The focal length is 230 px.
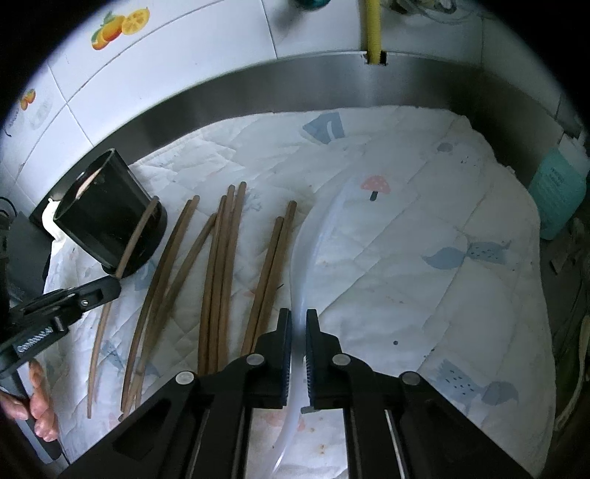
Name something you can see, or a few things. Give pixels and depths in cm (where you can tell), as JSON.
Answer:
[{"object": "translucent white spoon", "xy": [325, 236], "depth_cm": 18.5}, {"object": "teal soap bottle", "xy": [557, 192]}, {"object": "pot", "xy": [107, 217], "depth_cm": 15.9}]

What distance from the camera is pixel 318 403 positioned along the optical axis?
6.2 cm

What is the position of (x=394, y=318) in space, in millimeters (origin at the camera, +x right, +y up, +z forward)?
(67, -45, 139)

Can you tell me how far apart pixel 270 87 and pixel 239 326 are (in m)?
0.26

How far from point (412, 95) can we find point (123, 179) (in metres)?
0.37

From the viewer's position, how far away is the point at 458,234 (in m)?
0.16

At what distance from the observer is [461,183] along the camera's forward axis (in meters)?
0.18

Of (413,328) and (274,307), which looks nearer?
(413,328)

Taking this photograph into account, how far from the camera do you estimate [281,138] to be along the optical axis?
24.8cm

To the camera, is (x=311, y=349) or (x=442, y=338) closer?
(x=311, y=349)

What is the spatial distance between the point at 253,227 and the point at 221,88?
0.18 meters

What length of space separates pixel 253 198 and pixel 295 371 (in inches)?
6.72

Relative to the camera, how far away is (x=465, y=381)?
0.10m

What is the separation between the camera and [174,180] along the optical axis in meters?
0.28

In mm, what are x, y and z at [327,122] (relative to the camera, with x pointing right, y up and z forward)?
(38, 155, 237)

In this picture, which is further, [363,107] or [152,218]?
[363,107]

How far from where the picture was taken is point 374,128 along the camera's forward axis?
23.5 cm

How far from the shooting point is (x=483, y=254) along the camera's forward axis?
5.59 inches
